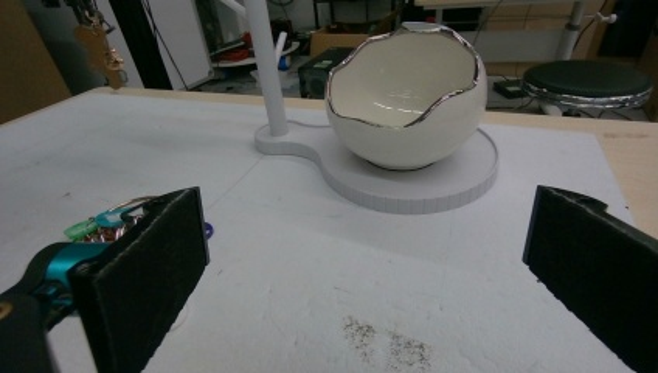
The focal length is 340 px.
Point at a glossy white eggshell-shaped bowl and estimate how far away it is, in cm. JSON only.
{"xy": [404, 97], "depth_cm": 33.2}
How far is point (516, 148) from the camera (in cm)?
33.7
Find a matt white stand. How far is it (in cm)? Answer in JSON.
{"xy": [435, 187], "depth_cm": 27.6}
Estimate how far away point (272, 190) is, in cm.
31.7
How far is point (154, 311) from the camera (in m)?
0.066
